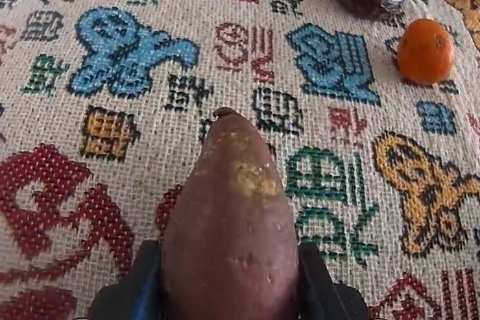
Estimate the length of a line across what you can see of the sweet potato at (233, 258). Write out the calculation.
Physical size ≈ 3.5 cm
Edges: (162, 263), (297, 254)
Apparent size = √((297 - 162)² + (263 - 254)²) = 135 px
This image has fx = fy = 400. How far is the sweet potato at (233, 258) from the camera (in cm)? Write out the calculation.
Distance = focal length · physical size / apparent size = 400 · 3.5 / 135 = 10.4 cm
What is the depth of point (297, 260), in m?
0.105
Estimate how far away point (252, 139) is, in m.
0.121
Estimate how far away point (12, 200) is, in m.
0.127
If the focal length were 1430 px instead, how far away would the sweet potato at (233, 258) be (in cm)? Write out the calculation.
Distance = focal length · physical size / apparent size = 1430 · 3.5 / 135 = 37.1 cm
